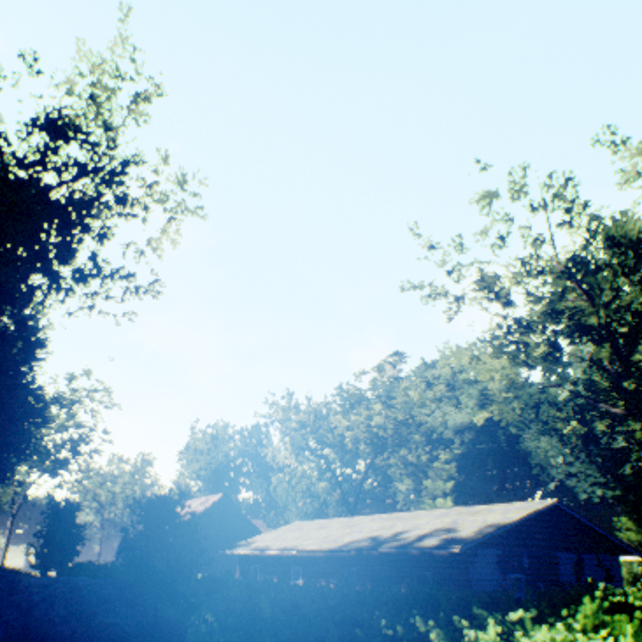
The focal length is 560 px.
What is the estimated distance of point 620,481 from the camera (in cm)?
6003

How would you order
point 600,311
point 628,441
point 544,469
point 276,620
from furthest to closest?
point 544,469 > point 628,441 > point 600,311 > point 276,620

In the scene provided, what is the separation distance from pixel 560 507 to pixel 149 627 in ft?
59.8

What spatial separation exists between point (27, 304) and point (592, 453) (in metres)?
63.3

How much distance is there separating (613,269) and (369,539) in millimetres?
17551

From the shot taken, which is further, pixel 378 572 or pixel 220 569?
pixel 220 569

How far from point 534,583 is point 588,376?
40780mm

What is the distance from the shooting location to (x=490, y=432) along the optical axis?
78499mm

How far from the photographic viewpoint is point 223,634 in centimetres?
781

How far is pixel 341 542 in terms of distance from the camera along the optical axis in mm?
27593

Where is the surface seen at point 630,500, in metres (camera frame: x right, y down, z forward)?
(31.94, 19.24, 60.18)

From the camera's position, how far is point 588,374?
59807mm

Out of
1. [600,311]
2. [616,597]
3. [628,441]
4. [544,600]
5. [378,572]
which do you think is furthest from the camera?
[628,441]

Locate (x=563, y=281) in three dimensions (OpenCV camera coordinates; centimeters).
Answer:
(1289, -177, 3250)

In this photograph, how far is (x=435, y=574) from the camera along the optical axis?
74.8 ft

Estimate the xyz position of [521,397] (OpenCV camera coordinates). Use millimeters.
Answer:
(21928, 9026, 64399)

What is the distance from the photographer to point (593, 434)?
59392mm

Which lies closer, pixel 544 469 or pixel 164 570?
pixel 164 570

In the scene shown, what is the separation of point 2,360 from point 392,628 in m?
39.4

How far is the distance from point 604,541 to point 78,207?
90.3 feet

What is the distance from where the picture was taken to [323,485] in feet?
173

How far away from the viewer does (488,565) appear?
72.7ft

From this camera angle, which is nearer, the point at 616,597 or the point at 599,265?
the point at 616,597
